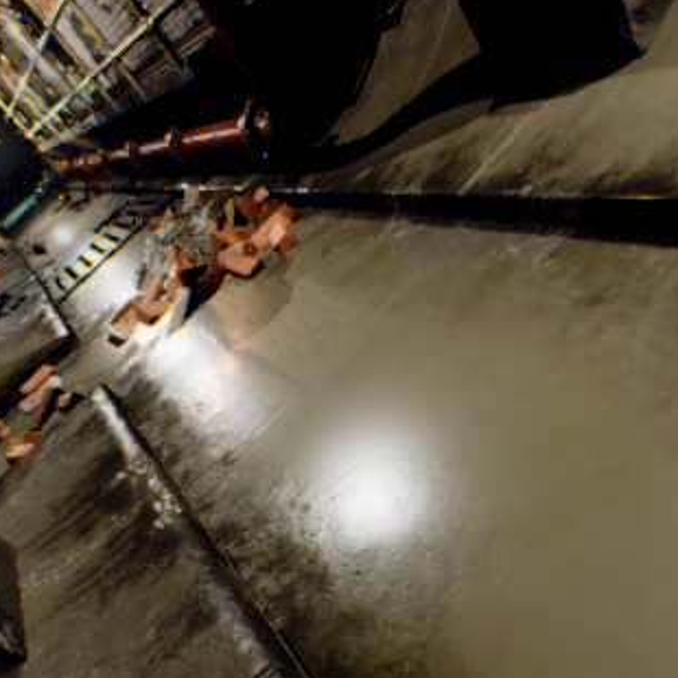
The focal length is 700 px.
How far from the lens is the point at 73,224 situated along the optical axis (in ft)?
39.1

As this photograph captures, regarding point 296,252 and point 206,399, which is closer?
point 206,399

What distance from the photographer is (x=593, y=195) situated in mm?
2347

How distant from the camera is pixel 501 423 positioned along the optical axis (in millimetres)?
1948

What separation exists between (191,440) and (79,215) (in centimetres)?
1005

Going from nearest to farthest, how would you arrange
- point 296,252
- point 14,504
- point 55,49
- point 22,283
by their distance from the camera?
point 14,504, point 296,252, point 22,283, point 55,49

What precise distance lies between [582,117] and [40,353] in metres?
4.48

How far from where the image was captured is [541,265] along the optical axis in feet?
8.09

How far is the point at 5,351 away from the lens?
6.45 metres

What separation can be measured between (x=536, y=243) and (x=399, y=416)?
840 millimetres

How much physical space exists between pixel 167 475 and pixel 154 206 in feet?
18.3

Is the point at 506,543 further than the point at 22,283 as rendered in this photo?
No

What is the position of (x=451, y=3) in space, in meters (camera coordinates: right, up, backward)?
(0.63, 1.77, -4.25)

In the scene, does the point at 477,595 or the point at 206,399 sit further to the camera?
the point at 206,399

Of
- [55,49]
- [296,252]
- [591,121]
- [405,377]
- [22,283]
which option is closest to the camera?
[405,377]

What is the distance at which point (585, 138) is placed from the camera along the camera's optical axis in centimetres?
266

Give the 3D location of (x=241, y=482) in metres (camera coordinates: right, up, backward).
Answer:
(-0.36, -0.55, -2.58)

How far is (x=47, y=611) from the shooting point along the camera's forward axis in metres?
2.33

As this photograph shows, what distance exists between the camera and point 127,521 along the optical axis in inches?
102

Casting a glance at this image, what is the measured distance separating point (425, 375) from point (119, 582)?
124cm

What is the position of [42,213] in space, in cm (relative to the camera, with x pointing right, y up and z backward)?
(-670, 263, -1724)

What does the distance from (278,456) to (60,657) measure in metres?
0.98

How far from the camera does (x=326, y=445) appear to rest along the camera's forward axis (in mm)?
2415
